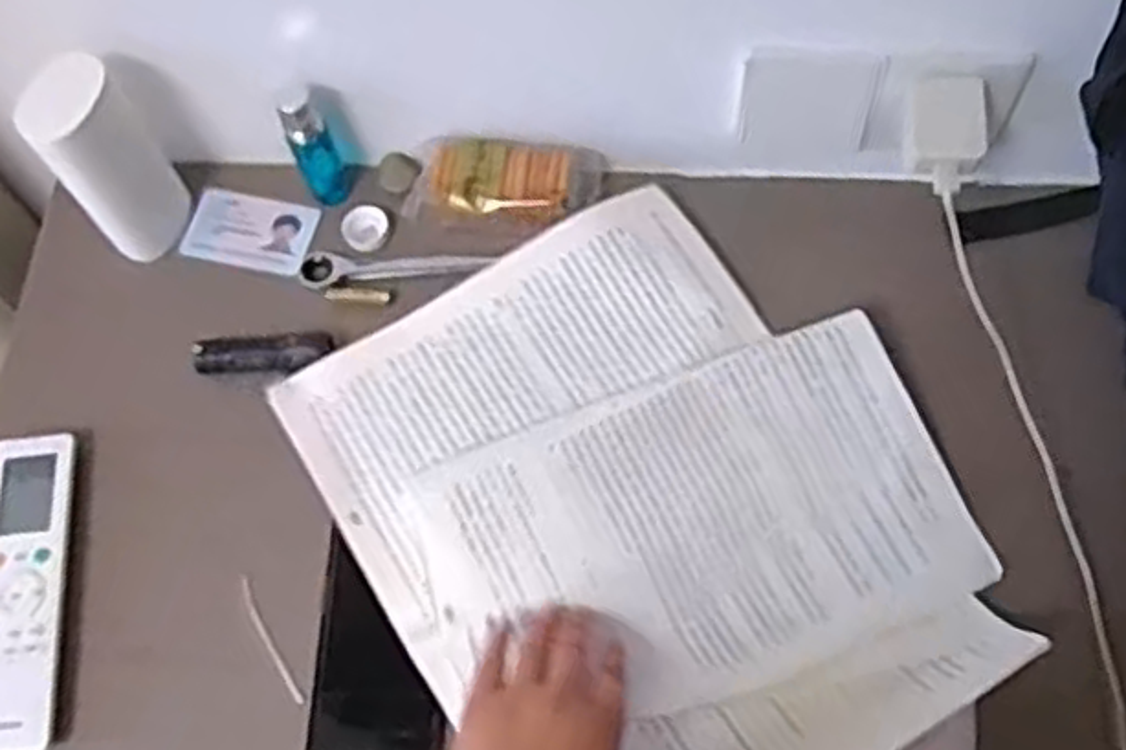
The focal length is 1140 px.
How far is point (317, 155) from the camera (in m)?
0.757
